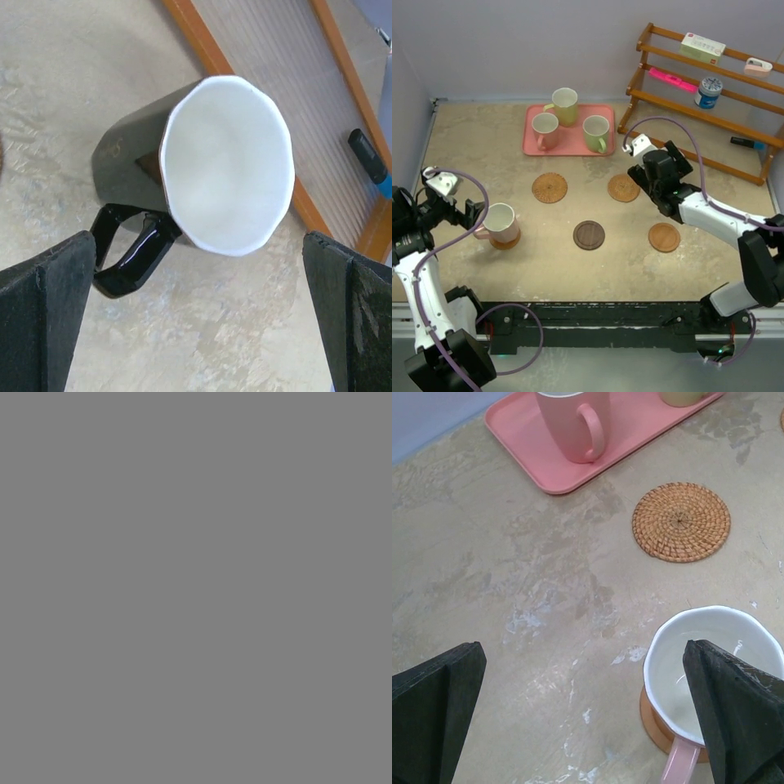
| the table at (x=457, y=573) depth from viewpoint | 41.8 cm. |
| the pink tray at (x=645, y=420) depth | 46.8 cm. |
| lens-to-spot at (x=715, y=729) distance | 11.5 cm. |
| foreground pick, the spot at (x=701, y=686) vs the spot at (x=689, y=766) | The spot at (x=701, y=686). |
